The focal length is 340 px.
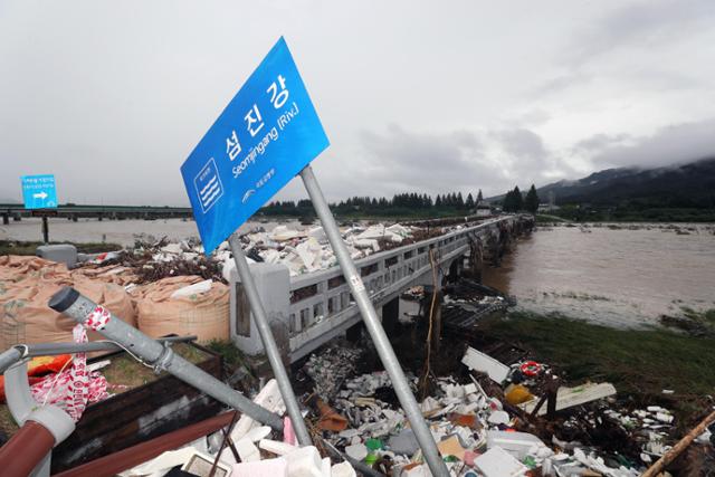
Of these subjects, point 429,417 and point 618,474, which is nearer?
point 618,474

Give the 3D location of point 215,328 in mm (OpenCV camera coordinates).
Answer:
(-1606, 1020, 3832)

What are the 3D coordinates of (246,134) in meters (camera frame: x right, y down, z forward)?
(-0.62, -0.58, 1.91)

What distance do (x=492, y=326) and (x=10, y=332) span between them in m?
10.9

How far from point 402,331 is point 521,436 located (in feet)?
21.3

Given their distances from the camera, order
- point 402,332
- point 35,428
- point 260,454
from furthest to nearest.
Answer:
point 402,332 → point 260,454 → point 35,428

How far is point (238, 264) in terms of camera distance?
91.2 inches

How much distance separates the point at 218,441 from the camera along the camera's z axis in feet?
8.11

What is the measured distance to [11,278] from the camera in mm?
3895

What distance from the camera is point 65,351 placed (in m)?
1.56

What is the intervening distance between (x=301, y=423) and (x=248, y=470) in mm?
408

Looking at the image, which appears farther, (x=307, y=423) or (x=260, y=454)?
(x=307, y=423)

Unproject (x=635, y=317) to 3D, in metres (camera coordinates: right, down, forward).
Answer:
(10.21, 2.92, 12.50)

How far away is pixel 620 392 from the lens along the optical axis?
20.5ft

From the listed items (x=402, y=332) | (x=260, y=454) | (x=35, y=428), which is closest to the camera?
(x=35, y=428)

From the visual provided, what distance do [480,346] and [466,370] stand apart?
1.27m

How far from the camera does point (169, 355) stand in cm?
181

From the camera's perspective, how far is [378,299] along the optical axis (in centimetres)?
712

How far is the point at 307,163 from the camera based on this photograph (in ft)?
5.58

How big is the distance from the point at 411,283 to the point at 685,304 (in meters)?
13.8

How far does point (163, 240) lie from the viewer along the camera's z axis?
1002 centimetres

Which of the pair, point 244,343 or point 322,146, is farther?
point 244,343

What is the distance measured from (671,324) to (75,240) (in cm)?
2905
